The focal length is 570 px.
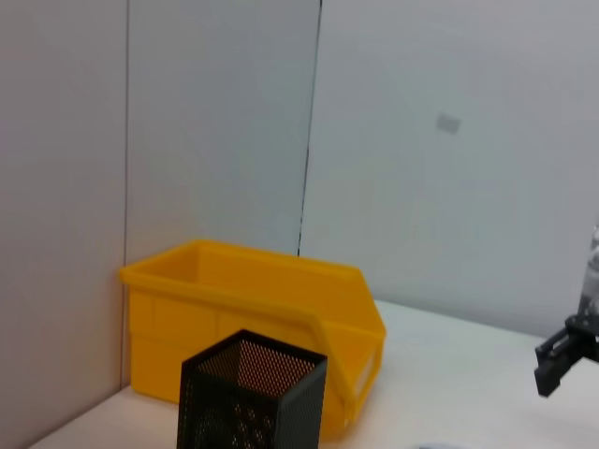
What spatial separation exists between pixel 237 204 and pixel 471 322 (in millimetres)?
383

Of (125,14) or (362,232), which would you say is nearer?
(125,14)

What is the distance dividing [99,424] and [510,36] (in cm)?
65.8

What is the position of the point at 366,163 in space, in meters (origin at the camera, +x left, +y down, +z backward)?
(-0.108, -0.094, -0.835)

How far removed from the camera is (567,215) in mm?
758

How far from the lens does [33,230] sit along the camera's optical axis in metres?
0.42

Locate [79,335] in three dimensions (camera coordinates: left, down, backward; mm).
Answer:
(179, 91, -481)

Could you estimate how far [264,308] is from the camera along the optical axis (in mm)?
454

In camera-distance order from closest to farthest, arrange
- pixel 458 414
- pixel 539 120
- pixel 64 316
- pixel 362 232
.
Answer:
pixel 64 316 < pixel 458 414 < pixel 539 120 < pixel 362 232

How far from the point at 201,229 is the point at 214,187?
0.05 m

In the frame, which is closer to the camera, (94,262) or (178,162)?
(94,262)

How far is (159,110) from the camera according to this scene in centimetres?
53.1

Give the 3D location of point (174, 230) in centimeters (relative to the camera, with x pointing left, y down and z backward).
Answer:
(12.1, 0.4, -58.3)

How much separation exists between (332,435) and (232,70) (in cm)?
39.5

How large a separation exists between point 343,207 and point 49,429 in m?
0.52

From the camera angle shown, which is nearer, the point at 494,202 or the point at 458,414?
the point at 458,414

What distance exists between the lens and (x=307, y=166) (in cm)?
86.3

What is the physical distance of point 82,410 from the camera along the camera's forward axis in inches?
19.65

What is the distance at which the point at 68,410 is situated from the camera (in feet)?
1.59

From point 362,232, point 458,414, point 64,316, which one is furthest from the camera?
point 362,232

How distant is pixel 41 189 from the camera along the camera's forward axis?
42.3cm

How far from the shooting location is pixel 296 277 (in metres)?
0.58

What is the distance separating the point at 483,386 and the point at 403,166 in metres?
0.34
